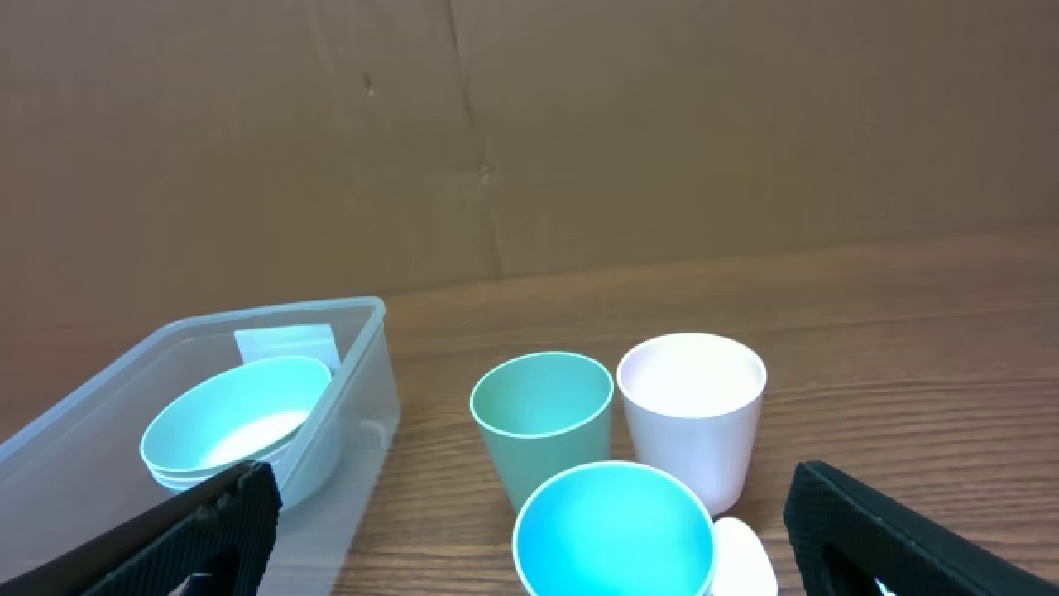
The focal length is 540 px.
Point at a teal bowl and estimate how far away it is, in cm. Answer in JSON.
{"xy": [613, 538], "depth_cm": 24.2}
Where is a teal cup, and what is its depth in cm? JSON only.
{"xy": [541, 396], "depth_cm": 33.1}
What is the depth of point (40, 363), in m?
0.636
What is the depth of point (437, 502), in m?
0.344
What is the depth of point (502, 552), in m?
0.303
